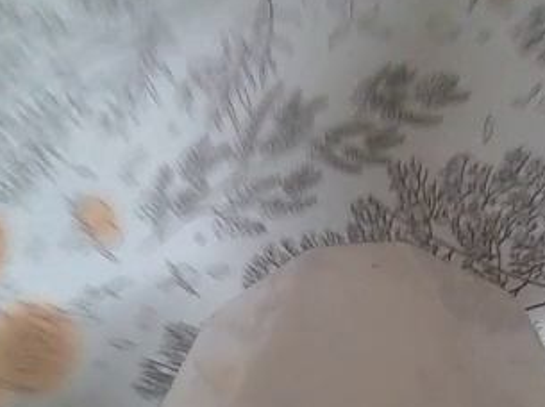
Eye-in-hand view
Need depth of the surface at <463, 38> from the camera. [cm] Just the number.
20.2
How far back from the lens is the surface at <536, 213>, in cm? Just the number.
19.4
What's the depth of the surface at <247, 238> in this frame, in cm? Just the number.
22.0
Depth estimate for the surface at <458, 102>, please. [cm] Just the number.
20.2
